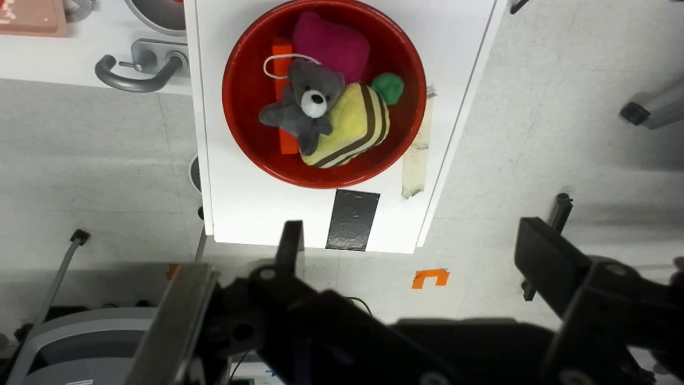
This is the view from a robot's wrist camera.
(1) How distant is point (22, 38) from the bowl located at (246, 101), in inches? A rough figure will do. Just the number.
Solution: 24
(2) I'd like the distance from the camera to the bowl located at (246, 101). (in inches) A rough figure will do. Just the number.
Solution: 13
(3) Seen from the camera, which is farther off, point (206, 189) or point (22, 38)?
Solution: point (22, 38)
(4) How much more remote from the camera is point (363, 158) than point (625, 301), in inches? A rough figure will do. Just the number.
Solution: 10
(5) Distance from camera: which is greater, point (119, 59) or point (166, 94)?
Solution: point (166, 94)
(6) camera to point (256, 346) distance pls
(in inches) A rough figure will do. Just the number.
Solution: 5
